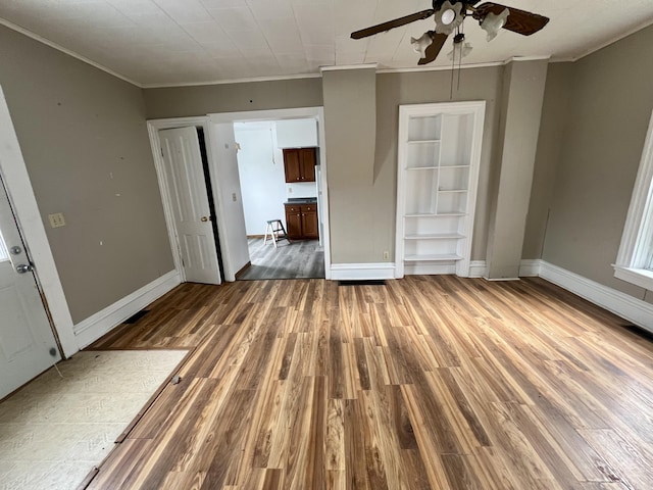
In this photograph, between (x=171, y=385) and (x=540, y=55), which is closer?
(x=171, y=385)

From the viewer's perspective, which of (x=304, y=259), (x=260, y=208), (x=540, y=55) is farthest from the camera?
(x=260, y=208)

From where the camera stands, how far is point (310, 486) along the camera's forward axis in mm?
1246

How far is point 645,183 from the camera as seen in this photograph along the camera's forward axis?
7.59 feet

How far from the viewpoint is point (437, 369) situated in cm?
196

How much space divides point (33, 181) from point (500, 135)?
4.62 m

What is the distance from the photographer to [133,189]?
10.1ft

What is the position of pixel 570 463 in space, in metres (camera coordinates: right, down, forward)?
(1.22, 1.09, 1.30)

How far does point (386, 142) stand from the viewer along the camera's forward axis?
3.29 metres

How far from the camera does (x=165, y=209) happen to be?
11.8 ft

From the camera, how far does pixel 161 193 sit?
354 centimetres

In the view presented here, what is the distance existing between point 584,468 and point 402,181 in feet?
9.37

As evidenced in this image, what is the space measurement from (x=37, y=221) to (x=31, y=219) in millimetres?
40

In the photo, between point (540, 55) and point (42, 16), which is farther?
point (540, 55)

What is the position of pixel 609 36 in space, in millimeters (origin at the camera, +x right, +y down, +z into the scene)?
(2665, -1964, 2443)

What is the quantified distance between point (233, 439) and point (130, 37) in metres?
3.11

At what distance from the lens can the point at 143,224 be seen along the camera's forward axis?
3.19m

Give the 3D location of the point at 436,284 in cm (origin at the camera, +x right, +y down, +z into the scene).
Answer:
(145, 52, 344)

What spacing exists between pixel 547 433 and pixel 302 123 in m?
5.86

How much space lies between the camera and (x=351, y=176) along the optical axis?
3.31 meters

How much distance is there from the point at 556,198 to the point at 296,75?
357 cm

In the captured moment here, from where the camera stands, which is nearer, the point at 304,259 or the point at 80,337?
the point at 80,337

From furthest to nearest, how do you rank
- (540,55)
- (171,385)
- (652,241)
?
(540,55), (652,241), (171,385)
